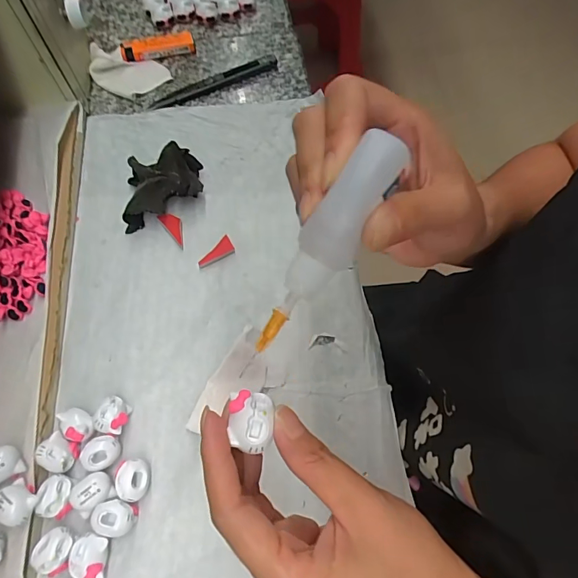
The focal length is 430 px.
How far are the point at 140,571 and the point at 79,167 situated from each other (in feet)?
1.120

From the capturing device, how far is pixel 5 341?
32.6 centimetres

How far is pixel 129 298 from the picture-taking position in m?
0.357

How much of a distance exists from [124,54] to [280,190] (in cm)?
24.9

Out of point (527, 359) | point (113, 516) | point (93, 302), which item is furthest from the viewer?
point (93, 302)

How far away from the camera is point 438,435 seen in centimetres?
26.8

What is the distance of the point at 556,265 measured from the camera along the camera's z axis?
0.643 feet

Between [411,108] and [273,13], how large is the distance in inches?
17.31

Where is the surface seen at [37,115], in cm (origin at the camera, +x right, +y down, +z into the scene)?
(-23.9, -16.5, 41.1)

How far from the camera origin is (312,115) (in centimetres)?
17.2

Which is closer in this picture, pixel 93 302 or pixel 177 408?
pixel 177 408

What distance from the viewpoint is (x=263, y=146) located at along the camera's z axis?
42.3 centimetres

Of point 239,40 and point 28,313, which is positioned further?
point 239,40

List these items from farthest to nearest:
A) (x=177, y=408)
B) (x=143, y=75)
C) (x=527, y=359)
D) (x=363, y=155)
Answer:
(x=143, y=75)
(x=177, y=408)
(x=527, y=359)
(x=363, y=155)

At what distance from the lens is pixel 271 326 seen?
164 mm

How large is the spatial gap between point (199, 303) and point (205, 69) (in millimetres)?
286

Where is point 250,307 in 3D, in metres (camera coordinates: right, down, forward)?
(-0.031, 0.015, 0.351)

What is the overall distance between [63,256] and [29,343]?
0.249 feet

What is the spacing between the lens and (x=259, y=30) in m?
0.511

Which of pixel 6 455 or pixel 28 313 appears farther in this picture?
pixel 28 313

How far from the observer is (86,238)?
1.235ft

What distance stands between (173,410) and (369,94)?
250 mm

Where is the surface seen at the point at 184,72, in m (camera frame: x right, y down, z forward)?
(-0.114, -0.238, 0.474)
